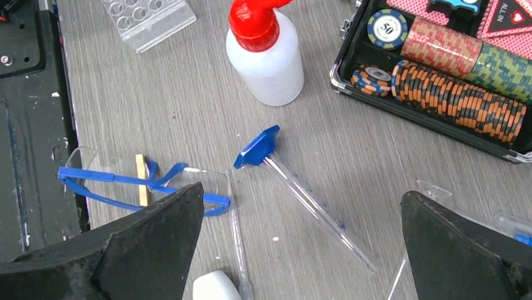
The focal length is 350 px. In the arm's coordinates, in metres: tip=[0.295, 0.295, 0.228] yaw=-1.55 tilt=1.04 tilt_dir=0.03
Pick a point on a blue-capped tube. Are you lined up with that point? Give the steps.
Blue-capped tube: at (319, 213)
Going straight down, the gripper lands at: (310, 205)
Gap right in the picture: about 0.008 m
Gap up in the picture: about -0.008 m
Picture right, in the arm's axes = (cos(yaw), sin(yaw)) = (cos(-1.55), sin(-1.55)) = (0.021, -1.000)
Picture up, in the arm's axes = (-sin(yaw), cos(yaw)) = (1.000, 0.021)
Move = gap right * picture right + gap up * picture up = 0.008 * (0.021, -1.000) + (-0.008) * (1.000, 0.021) = (-0.008, -0.008) m
Goal = tip + move = (0.295, 0.295) + (-0.008, -0.008) = (0.287, 0.287) m
Length of the move = sqrt((-0.008)^2 + (-0.008)^2) = 0.011 m
Lined up (within 0.02 m)? 0.011 < 0.02, so yes
